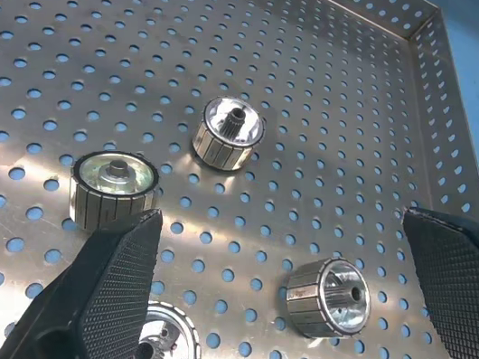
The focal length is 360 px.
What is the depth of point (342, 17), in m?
0.425
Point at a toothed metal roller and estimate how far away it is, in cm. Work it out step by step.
Location: (327, 290)
Edge pixels: (286, 297), (369, 297)
Apparent size = 369 - 286 = 83 px
Actual size: about 4.6 cm
Depth = focal length * actual size / apparent size = 360 * 4.6 / 83 = 20.0 cm
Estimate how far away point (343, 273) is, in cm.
19.9
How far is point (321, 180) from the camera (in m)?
0.283
